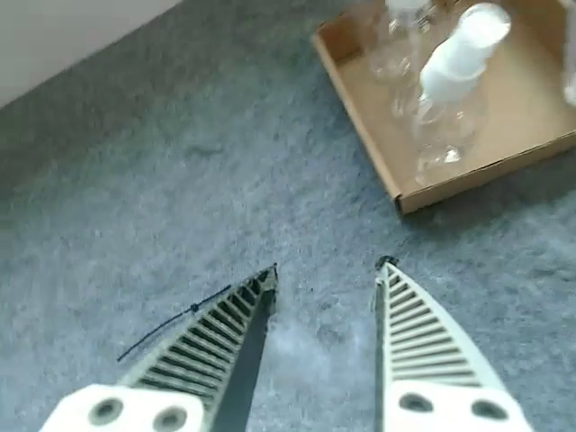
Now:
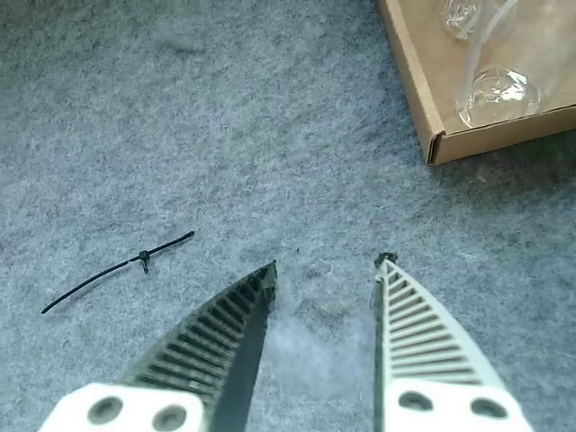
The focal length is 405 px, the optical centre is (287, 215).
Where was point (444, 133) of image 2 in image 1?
[401, 195]
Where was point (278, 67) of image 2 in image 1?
[279, 157]
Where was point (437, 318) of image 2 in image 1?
on the gripper
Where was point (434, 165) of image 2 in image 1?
[402, 215]
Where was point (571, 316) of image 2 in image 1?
[519, 314]
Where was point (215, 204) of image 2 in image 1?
[245, 262]
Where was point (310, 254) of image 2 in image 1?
[321, 291]
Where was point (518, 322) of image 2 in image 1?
[482, 324]
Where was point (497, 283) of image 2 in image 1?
[462, 296]
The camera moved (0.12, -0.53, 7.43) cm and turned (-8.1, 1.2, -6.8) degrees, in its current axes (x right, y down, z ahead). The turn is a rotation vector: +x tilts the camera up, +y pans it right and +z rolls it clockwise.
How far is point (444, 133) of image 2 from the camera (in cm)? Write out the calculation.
Same point in image 1: (401, 195)
Lens distortion: small
With the camera's turn undone = (401, 195) rotated by (8.1, -1.2, 6.8) degrees = (399, 151)
Shift in x = 399 - 444 = -45 px
Pixels from centre = 399 - 287 = 112 px
Depth = (focal length * move right - pixels from centre * move ahead) / shift = (405 * 0.12 - 112 * 7.43) / (-45) = (48.6 - 832.16) / (-45) = -783.56 / (-45) = 17.4 cm
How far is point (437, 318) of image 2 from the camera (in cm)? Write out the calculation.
Same point in image 1: it moves with the camera, so can't triangulate
Depth: about 10.1 cm
